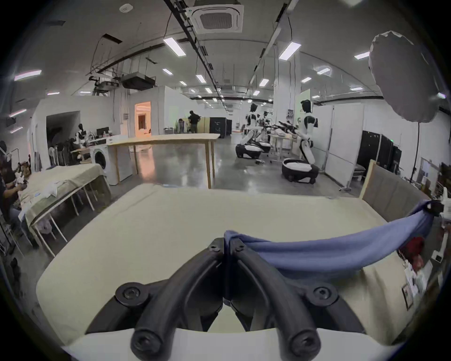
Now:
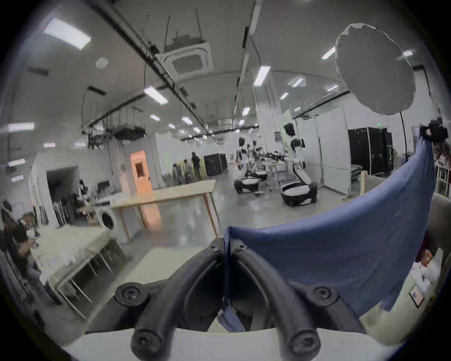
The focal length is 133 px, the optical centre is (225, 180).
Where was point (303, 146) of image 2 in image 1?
[316, 125]
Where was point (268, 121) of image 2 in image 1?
[284, 98]
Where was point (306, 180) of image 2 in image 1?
[310, 159]
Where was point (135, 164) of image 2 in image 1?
[138, 115]
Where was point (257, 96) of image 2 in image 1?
[279, 70]
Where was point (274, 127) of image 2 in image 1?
[288, 105]
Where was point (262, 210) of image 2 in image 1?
[259, 177]
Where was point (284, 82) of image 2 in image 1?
[310, 66]
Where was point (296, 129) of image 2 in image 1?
[312, 108]
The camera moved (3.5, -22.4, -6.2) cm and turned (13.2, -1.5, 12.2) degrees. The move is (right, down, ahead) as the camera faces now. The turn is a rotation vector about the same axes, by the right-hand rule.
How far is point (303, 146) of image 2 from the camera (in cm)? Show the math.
Same point in image 1: (316, 125)
Lens distortion: too large to triangulate
Depth by eye ≈ 215.9 cm
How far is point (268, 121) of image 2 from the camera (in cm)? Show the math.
Same point in image 1: (284, 98)
Lens distortion: too large to triangulate
Depth by eye ≈ 527.0 cm
